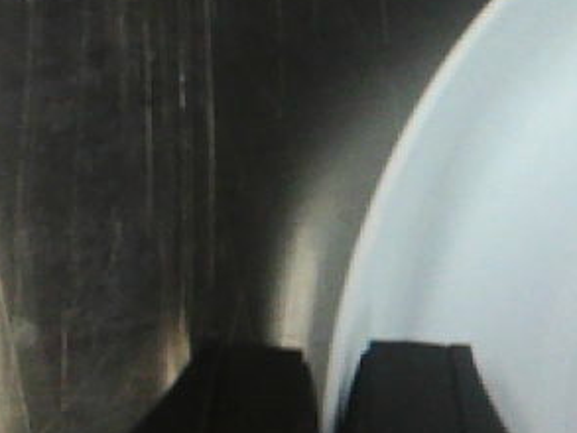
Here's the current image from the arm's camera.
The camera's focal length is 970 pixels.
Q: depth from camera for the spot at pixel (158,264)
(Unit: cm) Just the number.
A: 14.7
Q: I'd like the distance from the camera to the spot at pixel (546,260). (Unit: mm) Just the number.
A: 161
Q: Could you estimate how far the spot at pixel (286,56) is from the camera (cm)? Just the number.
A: 15.3
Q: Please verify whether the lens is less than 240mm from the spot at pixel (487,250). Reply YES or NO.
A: YES
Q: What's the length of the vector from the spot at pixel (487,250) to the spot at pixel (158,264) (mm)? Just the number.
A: 52
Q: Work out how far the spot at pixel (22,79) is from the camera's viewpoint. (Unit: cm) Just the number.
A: 14.7
